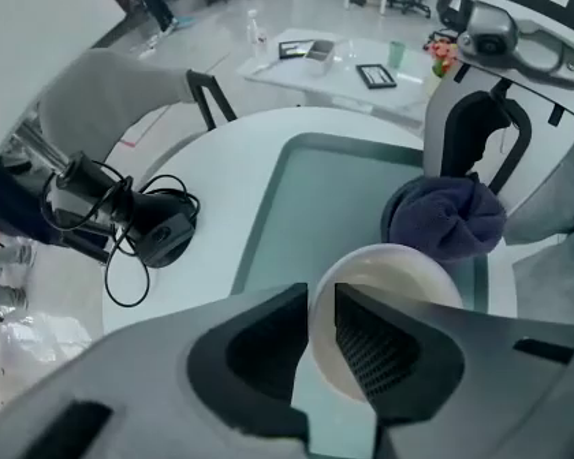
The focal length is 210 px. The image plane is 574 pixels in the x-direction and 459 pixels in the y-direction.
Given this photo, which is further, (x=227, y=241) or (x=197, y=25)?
(x=197, y=25)

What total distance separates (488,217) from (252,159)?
9.77 inches

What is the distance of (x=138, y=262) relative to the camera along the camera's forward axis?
23.8 centimetres

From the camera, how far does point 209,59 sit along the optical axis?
1.60 m

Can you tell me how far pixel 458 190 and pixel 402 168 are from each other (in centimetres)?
13.5

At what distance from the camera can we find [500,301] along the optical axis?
0.503ft

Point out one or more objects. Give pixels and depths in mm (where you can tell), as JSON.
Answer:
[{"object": "teal tray", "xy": [293, 204], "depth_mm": 227}, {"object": "cloth", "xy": [447, 219], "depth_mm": 83}, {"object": "white mug", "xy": [392, 277]}]

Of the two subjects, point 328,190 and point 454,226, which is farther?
point 328,190

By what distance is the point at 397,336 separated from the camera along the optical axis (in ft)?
0.20

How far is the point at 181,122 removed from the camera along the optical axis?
4.296 feet

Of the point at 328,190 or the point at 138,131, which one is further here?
the point at 138,131

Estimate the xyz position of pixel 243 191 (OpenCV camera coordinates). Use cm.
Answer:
(-5.1, -4.3, 24.2)

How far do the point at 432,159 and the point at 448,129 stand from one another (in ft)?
0.08

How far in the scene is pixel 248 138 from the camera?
26.8 centimetres

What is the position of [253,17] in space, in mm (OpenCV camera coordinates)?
(-152, -720, 490)

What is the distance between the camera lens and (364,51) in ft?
2.16

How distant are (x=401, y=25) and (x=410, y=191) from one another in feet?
10.59

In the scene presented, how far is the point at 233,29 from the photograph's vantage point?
1.83 metres
